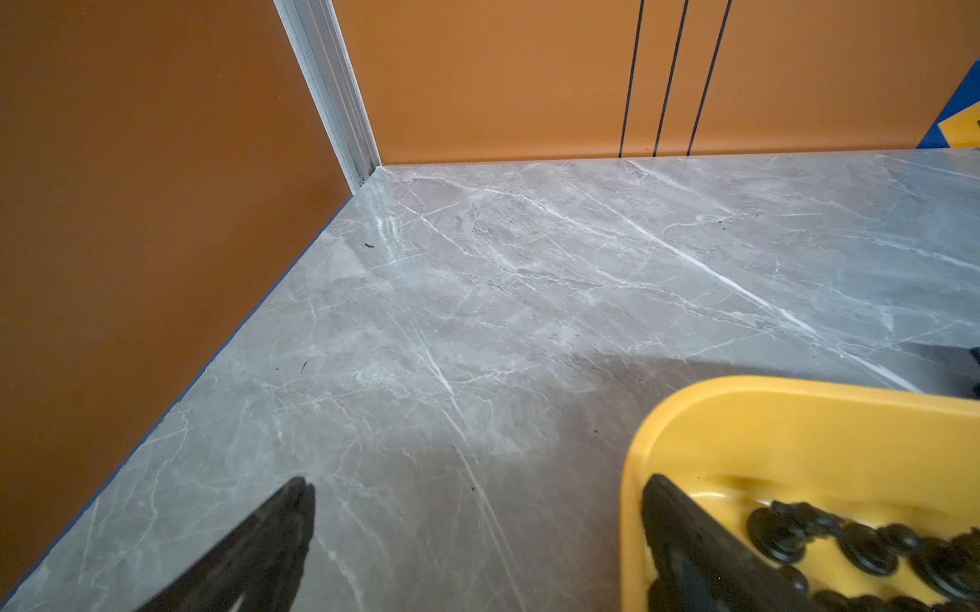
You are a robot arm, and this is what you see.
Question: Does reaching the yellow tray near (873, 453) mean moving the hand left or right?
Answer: Right

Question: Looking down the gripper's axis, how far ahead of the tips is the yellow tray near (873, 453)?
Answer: Roughly 2.3 centimeters

